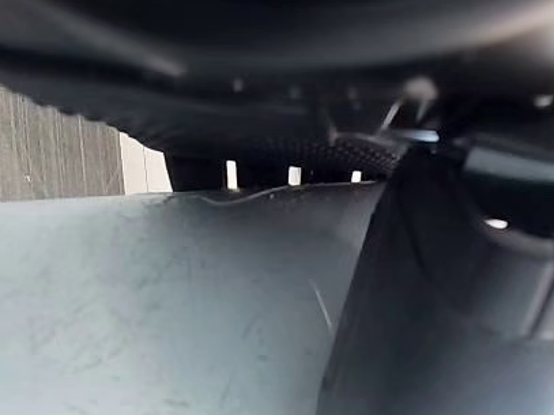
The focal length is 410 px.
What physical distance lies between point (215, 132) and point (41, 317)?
0.056 meters

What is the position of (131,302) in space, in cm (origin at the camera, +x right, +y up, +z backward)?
(-3.1, -2.0, -9.1)

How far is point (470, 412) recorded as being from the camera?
0.053m

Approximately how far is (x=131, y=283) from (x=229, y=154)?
35 millimetres

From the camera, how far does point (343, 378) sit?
0.066 meters

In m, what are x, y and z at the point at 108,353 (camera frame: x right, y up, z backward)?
(-0.035, -0.030, -0.088)

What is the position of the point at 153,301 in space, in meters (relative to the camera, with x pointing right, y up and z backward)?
(-0.026, -0.020, -0.090)

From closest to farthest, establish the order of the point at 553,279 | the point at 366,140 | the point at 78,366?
the point at 553,279, the point at 366,140, the point at 78,366

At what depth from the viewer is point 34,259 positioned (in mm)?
97

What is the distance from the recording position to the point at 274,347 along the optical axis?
0.084 metres

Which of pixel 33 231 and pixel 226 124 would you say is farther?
pixel 33 231

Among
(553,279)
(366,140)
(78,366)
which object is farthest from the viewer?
(78,366)

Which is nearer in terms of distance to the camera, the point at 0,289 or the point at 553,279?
the point at 553,279

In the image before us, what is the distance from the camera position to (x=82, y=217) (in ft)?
0.334

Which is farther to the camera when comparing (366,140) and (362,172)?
(362,172)

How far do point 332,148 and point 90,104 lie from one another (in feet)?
0.138

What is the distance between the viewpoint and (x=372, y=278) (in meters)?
0.061

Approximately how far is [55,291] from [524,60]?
97 mm

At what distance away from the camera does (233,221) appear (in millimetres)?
97

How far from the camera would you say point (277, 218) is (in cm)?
9.6

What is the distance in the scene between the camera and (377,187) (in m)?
0.097

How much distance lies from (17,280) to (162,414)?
4.3cm

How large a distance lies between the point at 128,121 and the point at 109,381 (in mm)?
53
